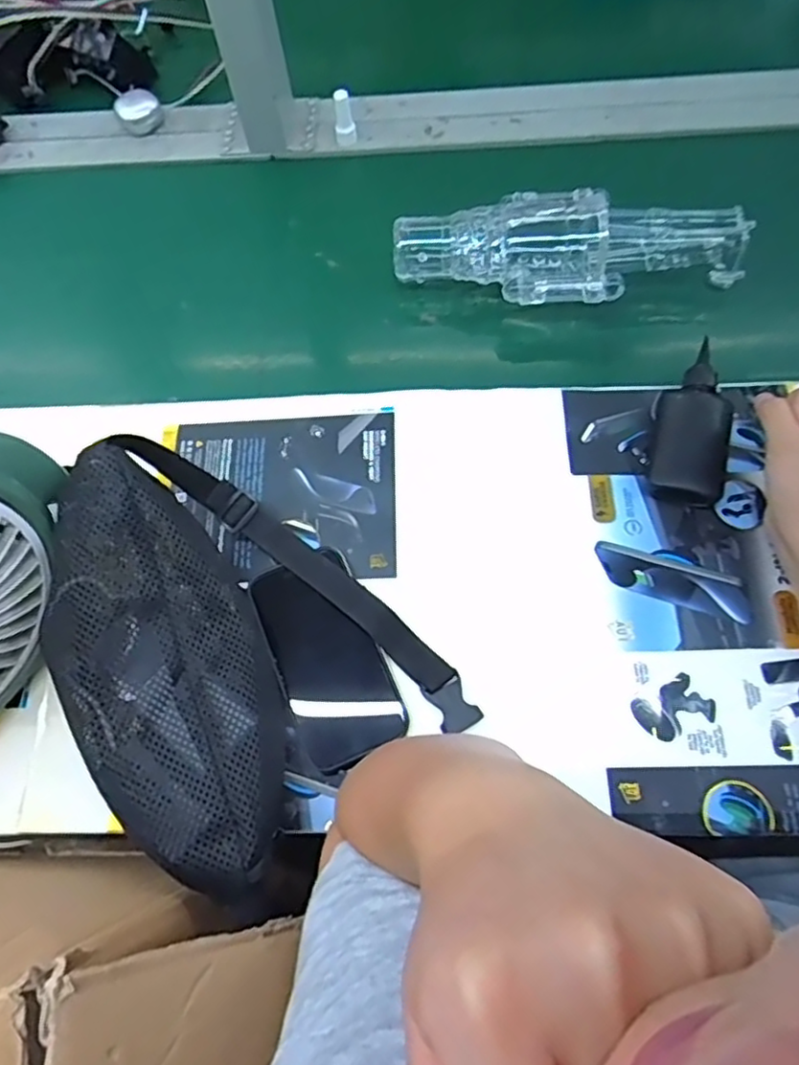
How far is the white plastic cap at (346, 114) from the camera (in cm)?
66.3
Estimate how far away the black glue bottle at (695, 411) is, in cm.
51.2
